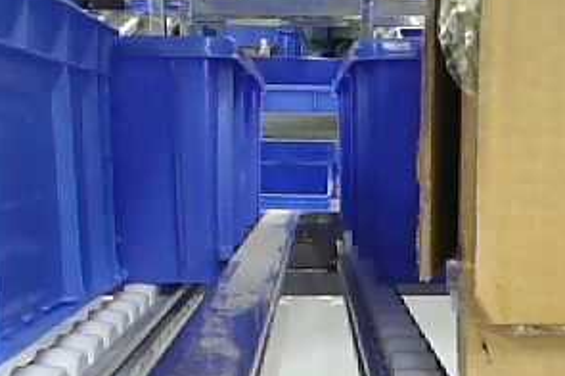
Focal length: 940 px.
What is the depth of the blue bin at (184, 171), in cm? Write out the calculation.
Physical size: about 16.9 cm
Opposite edges: (184, 37), (184, 281)
Size in the image = 281 - 37 = 244 px
Distance = focal length * physical size / size in the image = 940 * 16.9 / 244 = 65.1 cm
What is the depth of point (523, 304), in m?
0.342
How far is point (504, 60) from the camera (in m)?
0.330
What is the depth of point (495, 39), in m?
0.329
